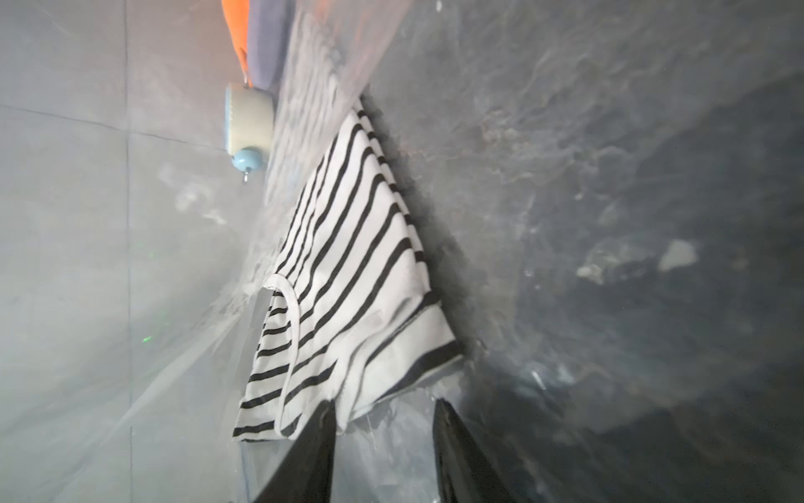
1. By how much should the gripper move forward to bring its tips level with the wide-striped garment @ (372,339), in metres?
0.025 metres
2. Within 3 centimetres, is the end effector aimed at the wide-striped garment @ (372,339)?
Yes
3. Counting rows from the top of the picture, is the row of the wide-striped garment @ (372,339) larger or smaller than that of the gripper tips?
Smaller
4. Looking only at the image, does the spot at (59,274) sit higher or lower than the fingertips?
Higher
